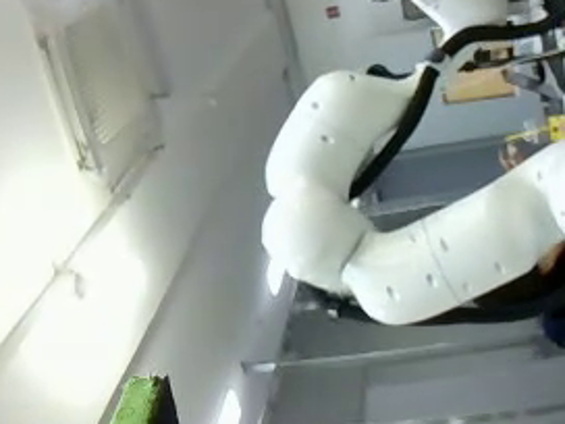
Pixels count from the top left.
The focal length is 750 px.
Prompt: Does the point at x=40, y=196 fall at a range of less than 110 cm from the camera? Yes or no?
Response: no

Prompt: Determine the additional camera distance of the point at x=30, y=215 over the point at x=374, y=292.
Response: about 158 cm

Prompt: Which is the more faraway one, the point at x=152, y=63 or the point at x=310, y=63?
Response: the point at x=310, y=63

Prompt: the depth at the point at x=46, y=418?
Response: about 234 cm

